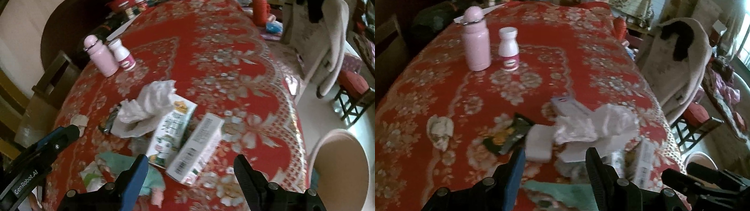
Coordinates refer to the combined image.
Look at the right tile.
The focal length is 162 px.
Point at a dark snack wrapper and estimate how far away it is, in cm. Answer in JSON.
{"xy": [507, 136], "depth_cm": 25.2}
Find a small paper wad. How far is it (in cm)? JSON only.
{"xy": [440, 129], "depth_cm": 22.2}
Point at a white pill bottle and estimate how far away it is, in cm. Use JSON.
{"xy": [509, 49], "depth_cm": 35.2}
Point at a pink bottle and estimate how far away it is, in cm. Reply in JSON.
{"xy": [477, 41], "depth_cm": 32.3}
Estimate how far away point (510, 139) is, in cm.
25.3
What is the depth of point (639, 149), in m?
0.242
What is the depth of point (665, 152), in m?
0.300
